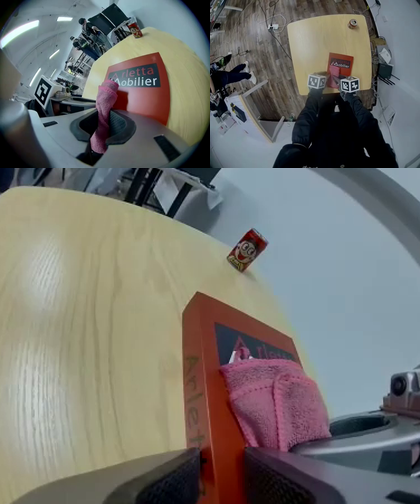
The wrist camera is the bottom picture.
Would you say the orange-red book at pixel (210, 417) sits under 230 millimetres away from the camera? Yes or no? yes
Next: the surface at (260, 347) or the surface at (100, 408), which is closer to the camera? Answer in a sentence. In the depth comparison of the surface at (260, 347) and the surface at (100, 408), the closer one is the surface at (100, 408).
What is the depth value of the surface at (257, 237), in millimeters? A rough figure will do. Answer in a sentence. From the lens, the surface at (257, 237) is about 326 millimetres away.
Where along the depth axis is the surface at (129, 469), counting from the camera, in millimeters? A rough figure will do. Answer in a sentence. Seen from the camera, the surface at (129, 469) lies at a depth of 69 millimetres.
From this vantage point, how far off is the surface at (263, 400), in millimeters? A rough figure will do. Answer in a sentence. The image puts the surface at (263, 400) at a depth of 100 millimetres.
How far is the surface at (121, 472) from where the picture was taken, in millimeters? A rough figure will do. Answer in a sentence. Measured from the camera, the surface at (121, 472) is 65 millimetres away.
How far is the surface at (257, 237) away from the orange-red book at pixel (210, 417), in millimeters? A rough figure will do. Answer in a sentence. In the real scene, the surface at (257, 237) and the orange-red book at pixel (210, 417) are separated by 357 millimetres, point to point.
